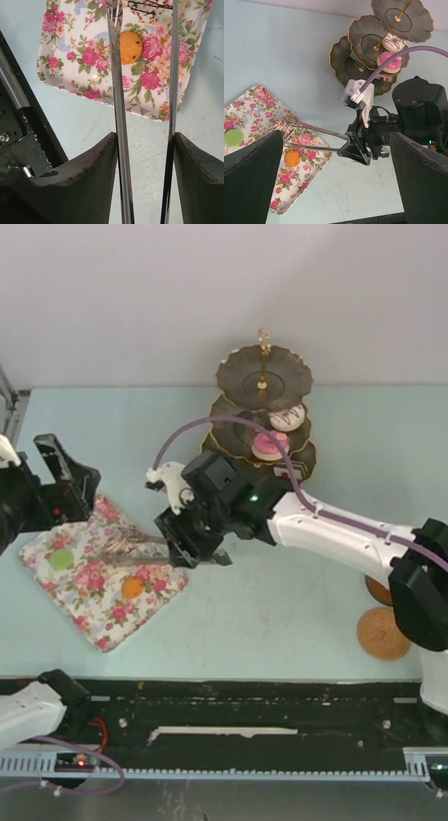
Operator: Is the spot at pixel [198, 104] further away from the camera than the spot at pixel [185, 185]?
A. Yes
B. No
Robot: A
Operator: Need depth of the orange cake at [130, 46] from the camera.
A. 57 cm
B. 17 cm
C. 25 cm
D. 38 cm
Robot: C
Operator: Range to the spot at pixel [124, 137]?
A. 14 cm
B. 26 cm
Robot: A
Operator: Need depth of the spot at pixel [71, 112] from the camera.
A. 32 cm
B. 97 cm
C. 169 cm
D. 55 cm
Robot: A
